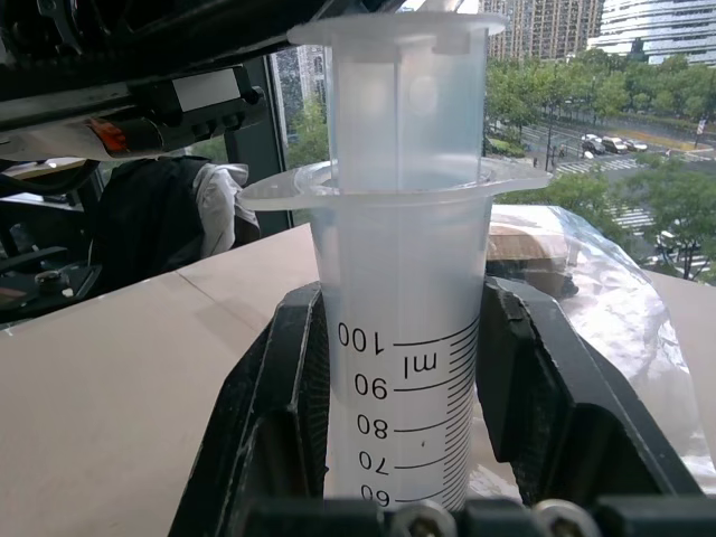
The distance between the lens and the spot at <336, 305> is 83 millimetres.
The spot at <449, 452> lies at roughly 94 millimetres from the camera.
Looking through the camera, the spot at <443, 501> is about 97 millimetres away.
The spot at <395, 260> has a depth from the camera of 75 millimetres.
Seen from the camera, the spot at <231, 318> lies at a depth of 482 millimetres.
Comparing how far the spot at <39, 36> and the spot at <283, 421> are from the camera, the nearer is the spot at <283, 421>.
